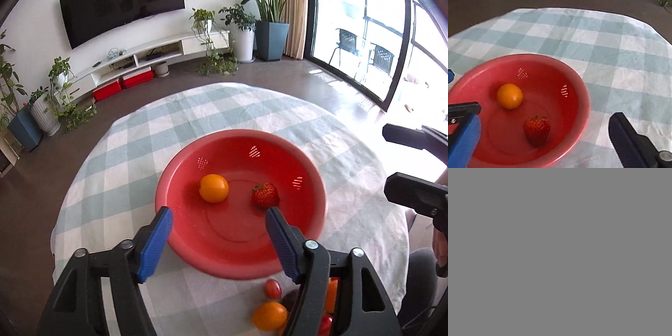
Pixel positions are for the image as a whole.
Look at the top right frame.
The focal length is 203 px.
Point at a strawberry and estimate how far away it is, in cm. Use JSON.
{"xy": [536, 131], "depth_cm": 24.4}
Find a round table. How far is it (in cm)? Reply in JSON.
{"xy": [658, 70], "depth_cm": 33.1}
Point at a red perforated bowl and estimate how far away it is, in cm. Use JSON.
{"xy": [576, 130], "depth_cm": 20.9}
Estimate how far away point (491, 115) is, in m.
0.30
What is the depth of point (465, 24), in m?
1.65
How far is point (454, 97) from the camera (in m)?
0.27
